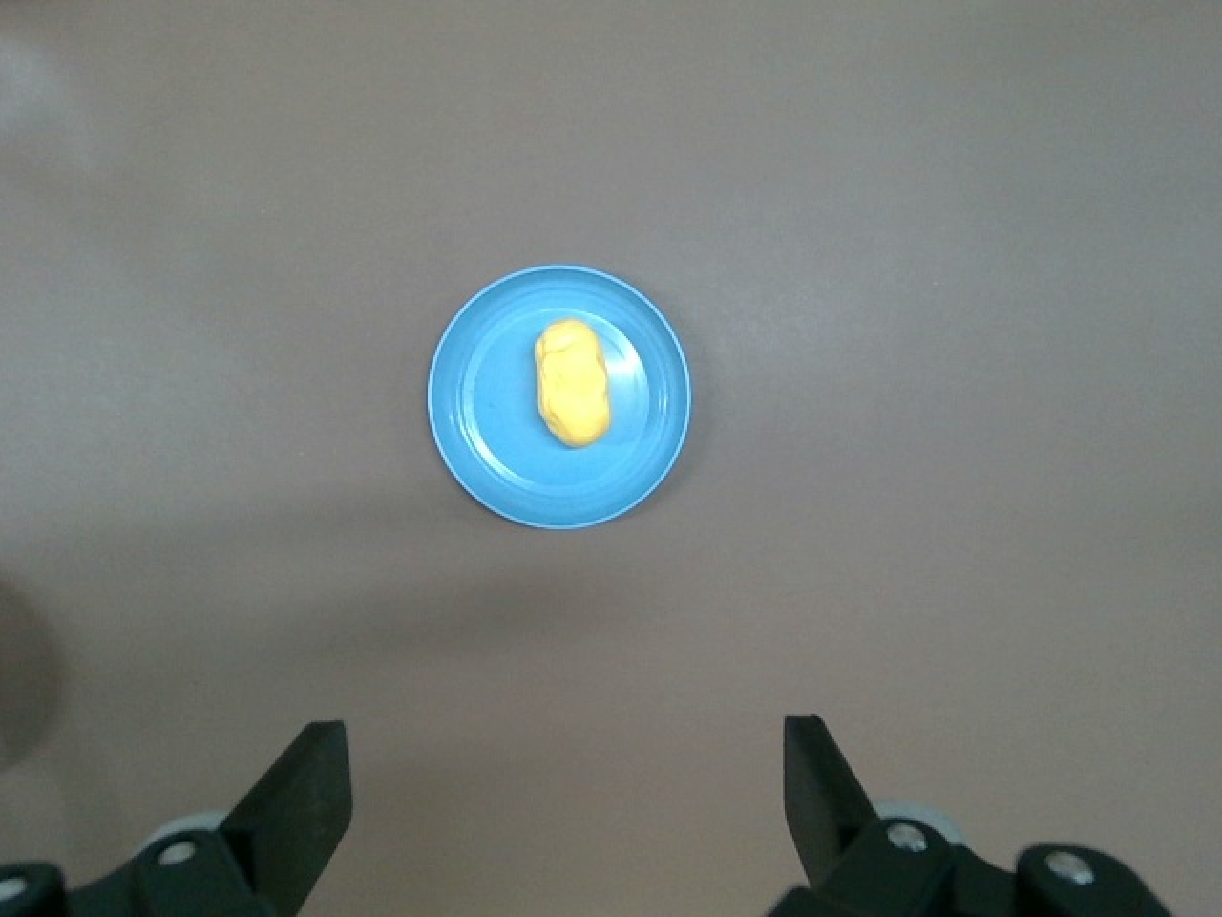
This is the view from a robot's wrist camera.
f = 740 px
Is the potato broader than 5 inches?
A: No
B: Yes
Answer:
A: No
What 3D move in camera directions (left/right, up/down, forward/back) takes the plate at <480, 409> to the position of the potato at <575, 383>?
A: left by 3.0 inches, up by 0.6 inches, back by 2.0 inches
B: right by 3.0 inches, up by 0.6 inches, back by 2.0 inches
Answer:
B: right by 3.0 inches, up by 0.6 inches, back by 2.0 inches
